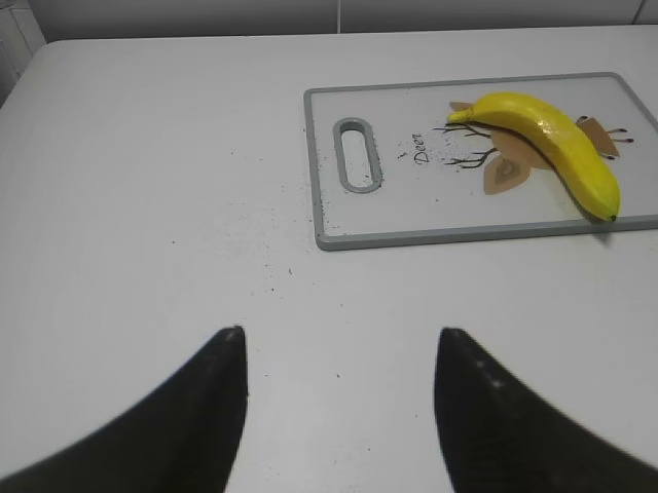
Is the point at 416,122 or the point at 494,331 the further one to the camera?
the point at 416,122

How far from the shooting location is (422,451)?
1.076 ft

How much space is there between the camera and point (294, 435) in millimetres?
334

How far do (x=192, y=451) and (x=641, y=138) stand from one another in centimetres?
56.3

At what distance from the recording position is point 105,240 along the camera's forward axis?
1.439ft

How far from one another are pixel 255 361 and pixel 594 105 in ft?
1.470

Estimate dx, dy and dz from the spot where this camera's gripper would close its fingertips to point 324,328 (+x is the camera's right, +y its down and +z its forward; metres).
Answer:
(-0.008, 0.041, 0.264)

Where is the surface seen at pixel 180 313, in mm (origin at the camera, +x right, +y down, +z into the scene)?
(-118, 64, 392)

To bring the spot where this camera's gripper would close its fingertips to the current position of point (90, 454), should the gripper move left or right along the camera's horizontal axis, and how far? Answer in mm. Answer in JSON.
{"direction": "left", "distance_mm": 35}

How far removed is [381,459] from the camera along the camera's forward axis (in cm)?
32.5

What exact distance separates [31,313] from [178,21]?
0.448 meters

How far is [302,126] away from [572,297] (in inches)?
12.07

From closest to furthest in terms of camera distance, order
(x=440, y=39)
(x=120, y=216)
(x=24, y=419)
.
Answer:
(x=24, y=419), (x=120, y=216), (x=440, y=39)

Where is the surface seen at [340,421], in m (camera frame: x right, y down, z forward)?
(0.006, 0.127, 0.339)

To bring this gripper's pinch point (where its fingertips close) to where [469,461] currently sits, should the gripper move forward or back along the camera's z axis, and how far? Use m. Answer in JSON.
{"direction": "back", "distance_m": 0.025}

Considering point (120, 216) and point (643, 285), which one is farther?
point (120, 216)

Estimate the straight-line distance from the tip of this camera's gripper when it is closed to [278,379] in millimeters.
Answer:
252

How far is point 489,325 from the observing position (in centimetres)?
38.6

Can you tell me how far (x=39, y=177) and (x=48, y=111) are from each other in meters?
0.105

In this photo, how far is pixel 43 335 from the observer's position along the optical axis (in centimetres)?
38.0

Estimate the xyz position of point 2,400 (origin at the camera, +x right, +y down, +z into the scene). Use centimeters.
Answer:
(-22.6, 11.5, 34.8)

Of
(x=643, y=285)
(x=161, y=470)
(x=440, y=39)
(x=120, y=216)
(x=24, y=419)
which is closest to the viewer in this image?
(x=161, y=470)

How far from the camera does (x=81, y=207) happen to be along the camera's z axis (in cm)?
46.3

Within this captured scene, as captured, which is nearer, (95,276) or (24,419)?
(24,419)

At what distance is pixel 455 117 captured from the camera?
51.9cm

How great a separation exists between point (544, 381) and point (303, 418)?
0.170 m

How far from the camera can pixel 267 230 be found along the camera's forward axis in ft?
1.464
